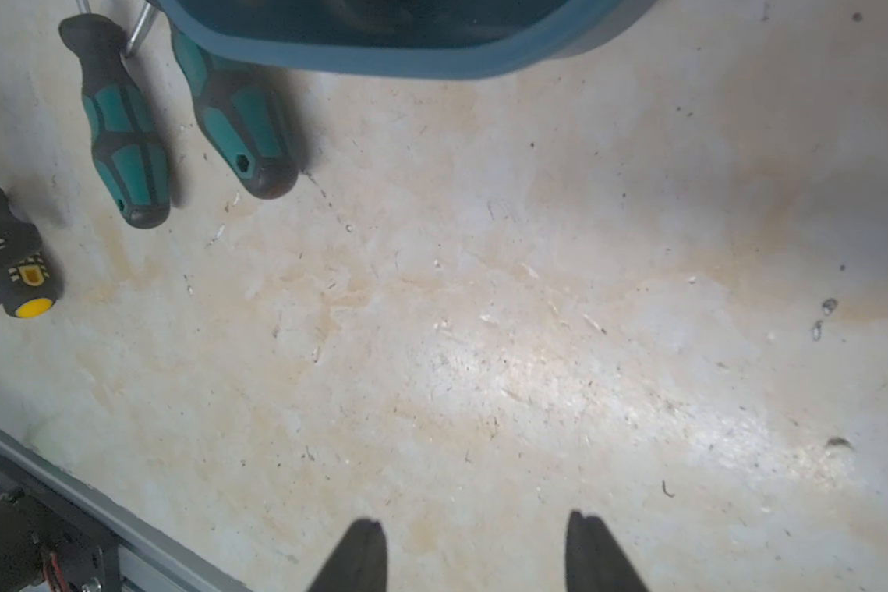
Which way does the black-and-teal screwdriver seen at (132, 161) have to go in the picture to reach the black-and-yellow screwdriver seen at (28, 288)? Up or down? Answer: Down
So, is the black-and-yellow screwdriver seen at (28, 288) currently right of my fingers? Write 1 for yes and 0 for no. Answer: 0
Could you check whether the black-and-teal screwdriver seen at (132, 161) is right or left of the gripper in this image? Answer: Left
